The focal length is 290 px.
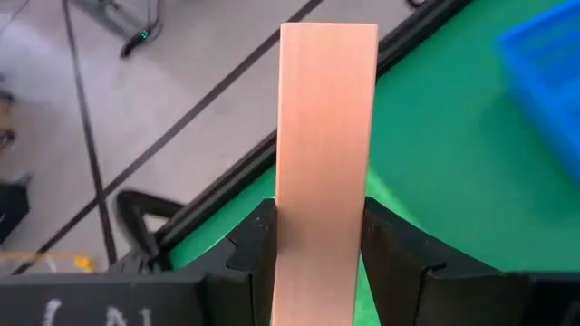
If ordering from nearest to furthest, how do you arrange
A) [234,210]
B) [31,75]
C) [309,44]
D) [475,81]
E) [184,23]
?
1. [309,44]
2. [475,81]
3. [234,210]
4. [184,23]
5. [31,75]

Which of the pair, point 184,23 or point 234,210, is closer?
point 234,210

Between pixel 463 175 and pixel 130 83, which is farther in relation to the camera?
pixel 130 83

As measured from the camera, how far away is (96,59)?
2434 mm

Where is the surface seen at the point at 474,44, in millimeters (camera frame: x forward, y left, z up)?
(247, -155, 103)

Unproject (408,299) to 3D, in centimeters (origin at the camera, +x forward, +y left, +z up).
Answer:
(6.9, -2.7, -3.2)

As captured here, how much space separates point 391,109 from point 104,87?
2.549 meters

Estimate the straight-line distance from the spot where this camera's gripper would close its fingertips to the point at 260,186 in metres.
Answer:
0.189

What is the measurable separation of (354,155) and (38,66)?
393.1 cm

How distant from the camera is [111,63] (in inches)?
90.53

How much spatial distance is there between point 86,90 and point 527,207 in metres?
2.881

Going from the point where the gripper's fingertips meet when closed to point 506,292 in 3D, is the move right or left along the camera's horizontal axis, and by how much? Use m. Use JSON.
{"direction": "right", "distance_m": 0.020}

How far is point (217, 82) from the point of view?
1.670 metres

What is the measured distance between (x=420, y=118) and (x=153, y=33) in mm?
2426

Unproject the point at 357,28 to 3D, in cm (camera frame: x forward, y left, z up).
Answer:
(8.6, -1.9, 4.0)

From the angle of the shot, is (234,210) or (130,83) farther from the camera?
(130,83)

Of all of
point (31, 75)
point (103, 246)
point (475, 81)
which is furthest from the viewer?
point (31, 75)

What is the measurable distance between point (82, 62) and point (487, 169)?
10.430 feet

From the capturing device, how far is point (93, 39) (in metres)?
2.576

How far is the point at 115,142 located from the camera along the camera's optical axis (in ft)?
6.343

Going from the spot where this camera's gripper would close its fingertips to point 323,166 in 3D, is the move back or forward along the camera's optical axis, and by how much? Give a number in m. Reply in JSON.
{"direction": "back", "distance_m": 0.018}

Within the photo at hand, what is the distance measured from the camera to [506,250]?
0.194 m

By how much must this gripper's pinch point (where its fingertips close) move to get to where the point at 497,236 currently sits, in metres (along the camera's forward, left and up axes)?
(0.089, -0.130, -0.029)

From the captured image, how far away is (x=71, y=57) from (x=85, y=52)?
22.3cm

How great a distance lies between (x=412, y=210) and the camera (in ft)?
0.745

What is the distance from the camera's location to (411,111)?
253 millimetres

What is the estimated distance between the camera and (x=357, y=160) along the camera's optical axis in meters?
0.090
